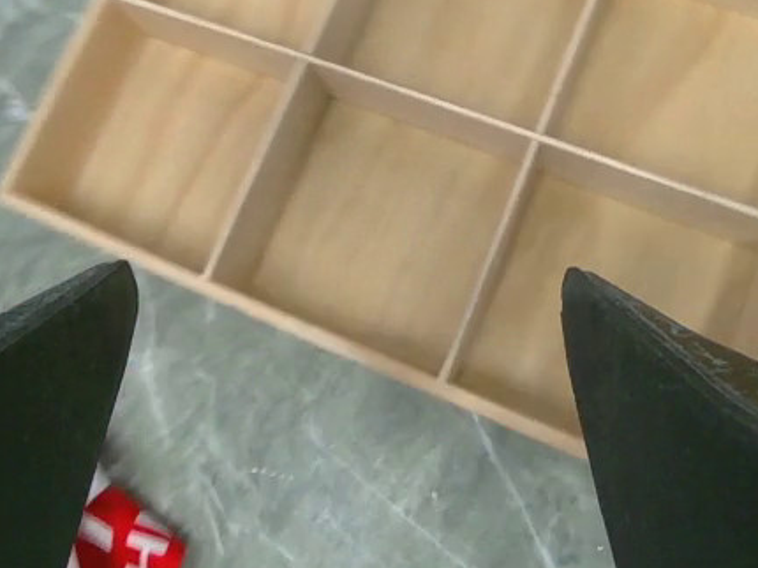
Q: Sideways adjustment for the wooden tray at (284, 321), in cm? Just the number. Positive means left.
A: 3
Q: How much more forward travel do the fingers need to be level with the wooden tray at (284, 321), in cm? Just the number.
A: 8
